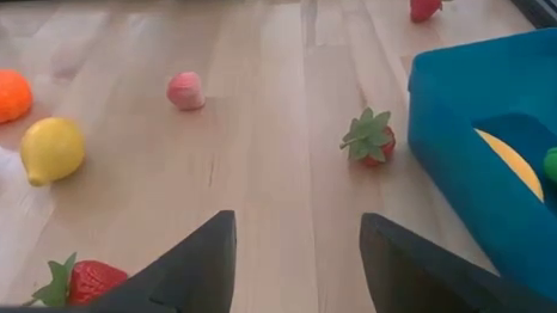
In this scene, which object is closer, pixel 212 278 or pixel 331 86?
pixel 212 278

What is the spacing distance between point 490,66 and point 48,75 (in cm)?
41.7

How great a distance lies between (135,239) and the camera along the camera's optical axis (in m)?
0.255

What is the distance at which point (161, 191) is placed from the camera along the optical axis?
28.5 cm

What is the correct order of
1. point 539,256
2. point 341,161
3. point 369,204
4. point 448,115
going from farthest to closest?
1. point 341,161
2. point 369,204
3. point 448,115
4. point 539,256

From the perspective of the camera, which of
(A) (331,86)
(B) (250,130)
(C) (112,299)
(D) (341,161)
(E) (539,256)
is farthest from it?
(A) (331,86)

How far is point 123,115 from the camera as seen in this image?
351 millimetres

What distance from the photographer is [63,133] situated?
28.2cm

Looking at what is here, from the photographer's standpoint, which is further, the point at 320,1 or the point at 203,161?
the point at 320,1

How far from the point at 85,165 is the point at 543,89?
0.362 m

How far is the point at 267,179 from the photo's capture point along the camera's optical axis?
11.39 inches

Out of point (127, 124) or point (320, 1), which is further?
point (320, 1)

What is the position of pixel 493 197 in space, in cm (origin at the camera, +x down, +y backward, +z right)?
(2.3, -21.6, 11.7)

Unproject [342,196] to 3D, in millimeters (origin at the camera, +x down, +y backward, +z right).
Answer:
(28, -276, 45)

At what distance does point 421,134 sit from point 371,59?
5.66 inches

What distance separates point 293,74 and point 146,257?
0.732 ft

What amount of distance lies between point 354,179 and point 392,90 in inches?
4.54

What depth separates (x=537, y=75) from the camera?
0.304 metres

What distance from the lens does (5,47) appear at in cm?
45.8

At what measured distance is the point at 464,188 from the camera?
0.242m

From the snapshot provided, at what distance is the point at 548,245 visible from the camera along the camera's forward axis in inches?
7.27

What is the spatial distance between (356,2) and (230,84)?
214mm

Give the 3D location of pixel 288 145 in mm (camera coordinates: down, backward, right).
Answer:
(-9, -314, 8)
